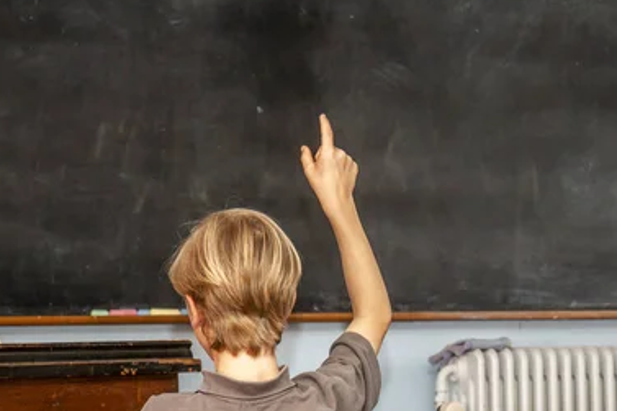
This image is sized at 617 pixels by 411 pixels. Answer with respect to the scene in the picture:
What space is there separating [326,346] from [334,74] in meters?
0.90

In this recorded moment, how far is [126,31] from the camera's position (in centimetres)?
380

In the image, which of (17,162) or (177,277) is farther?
(17,162)

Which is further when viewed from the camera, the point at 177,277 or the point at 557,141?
the point at 557,141

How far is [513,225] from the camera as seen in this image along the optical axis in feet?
13.6

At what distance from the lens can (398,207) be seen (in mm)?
4041

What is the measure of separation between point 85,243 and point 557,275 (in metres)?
1.63

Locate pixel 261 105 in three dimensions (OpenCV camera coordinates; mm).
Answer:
(-154, -323, 3913)

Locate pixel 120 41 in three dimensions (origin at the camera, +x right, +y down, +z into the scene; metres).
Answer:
(-0.59, -0.51, 3.79)

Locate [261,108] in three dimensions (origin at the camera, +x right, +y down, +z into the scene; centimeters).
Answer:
(-15, -31, 391)

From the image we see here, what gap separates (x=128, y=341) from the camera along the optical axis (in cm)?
345

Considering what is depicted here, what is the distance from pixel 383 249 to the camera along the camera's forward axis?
158 inches

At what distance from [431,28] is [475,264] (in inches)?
32.1

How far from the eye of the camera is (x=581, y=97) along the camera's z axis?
4281 millimetres

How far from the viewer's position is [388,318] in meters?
1.74

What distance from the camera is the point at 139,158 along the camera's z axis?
12.4ft

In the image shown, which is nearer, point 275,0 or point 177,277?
point 177,277

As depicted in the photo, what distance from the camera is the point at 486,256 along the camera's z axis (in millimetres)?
4120

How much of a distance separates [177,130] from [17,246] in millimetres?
623

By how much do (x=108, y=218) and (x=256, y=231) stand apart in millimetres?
2195

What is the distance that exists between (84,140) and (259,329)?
7.36ft
